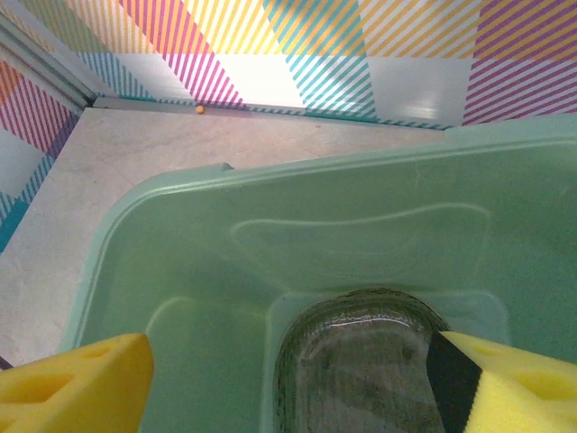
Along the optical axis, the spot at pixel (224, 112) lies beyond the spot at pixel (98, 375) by 413mm.
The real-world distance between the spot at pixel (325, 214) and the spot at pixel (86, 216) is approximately 414mm.
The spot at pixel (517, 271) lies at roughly 225mm from the camera.
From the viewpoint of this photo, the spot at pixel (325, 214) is 188mm away.
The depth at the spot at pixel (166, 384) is 205mm.
